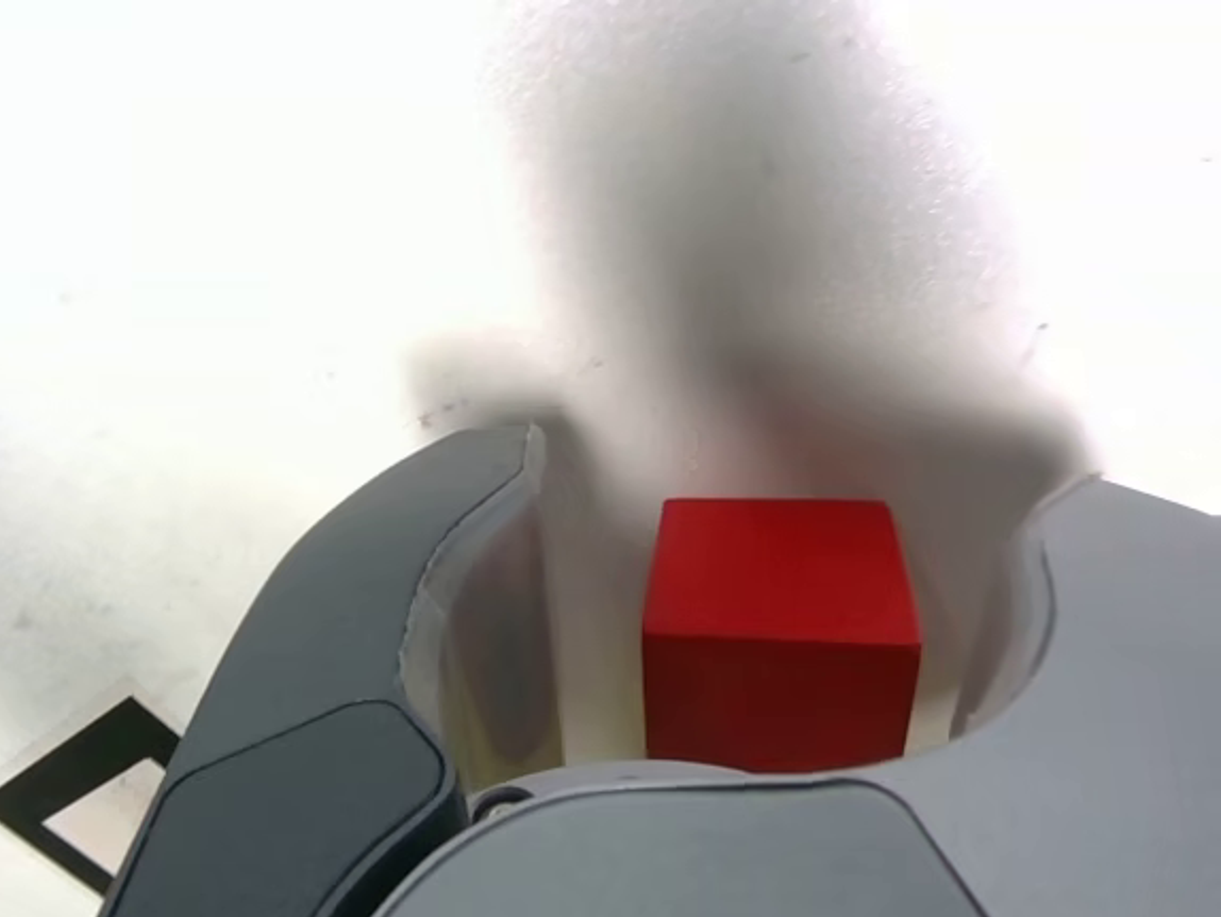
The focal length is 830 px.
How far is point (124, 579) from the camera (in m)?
0.20
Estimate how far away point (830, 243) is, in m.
0.13
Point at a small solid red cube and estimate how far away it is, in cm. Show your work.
Position in the image: (783, 647)
Endpoints: (643, 636), (917, 636)
Size in the image = 917 - 643 = 274 px
Physical size ≈ 3.9 cm
Depth = focal length × physical size / size in the image = 830 × 3.9 / 274 = 11.8 cm
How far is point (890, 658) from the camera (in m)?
0.12
